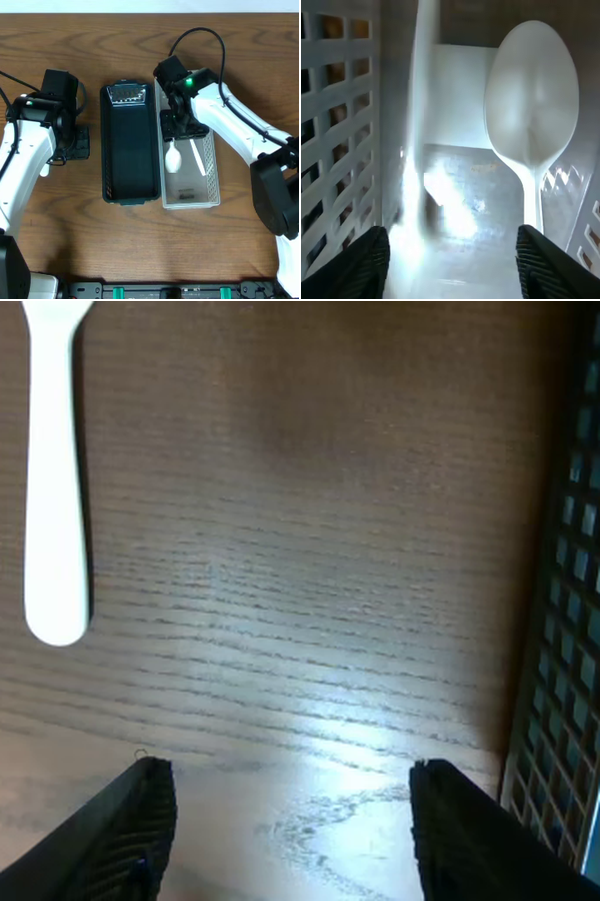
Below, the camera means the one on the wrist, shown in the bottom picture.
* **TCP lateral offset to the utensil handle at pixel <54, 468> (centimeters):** left: 7.5
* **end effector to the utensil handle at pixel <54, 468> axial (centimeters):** 11.2
